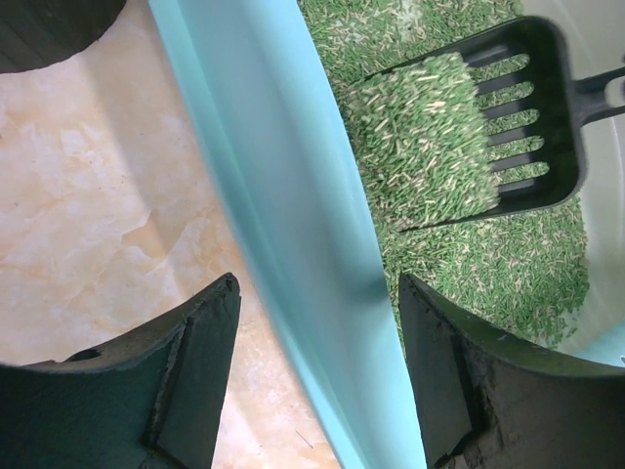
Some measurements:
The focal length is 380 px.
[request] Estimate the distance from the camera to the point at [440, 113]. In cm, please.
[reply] about 21.2 centimetres
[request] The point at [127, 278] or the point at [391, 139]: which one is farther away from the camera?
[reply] the point at [127, 278]
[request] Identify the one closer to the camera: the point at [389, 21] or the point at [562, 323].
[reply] the point at [389, 21]
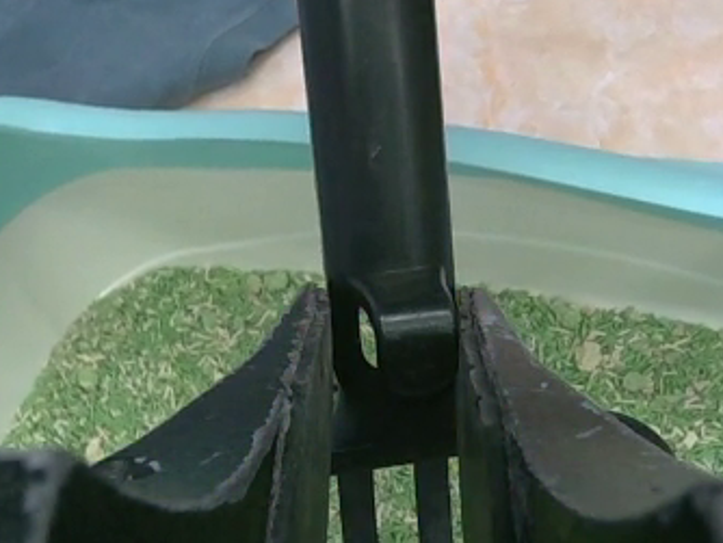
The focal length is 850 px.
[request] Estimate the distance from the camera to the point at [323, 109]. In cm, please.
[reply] about 13.3 centimetres
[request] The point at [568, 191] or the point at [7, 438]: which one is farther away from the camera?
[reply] the point at [7, 438]
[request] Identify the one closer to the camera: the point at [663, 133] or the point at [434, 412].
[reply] the point at [434, 412]
